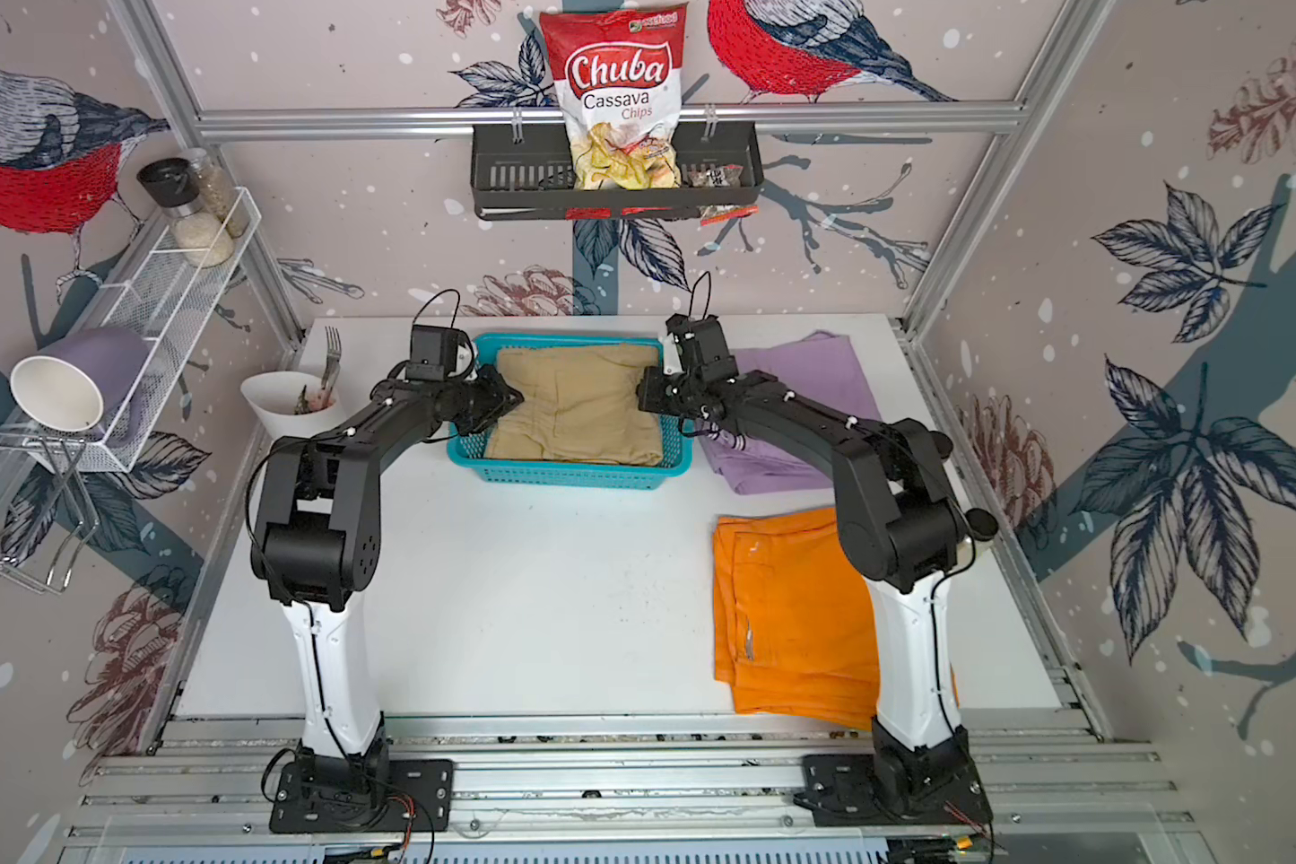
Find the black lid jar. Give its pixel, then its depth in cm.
(176, 194), 79.5 cm
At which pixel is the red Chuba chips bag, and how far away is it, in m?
(624, 121), 0.854 m
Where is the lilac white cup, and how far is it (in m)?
(75, 386), 0.619 m
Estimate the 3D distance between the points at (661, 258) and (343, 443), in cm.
76.4
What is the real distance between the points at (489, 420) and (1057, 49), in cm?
91.2
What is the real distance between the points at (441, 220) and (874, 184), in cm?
73.1
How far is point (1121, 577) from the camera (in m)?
0.818
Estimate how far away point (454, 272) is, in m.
1.206
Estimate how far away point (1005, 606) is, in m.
0.900
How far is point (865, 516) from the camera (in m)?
0.569
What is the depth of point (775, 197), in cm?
110.0
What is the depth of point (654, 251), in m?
1.188
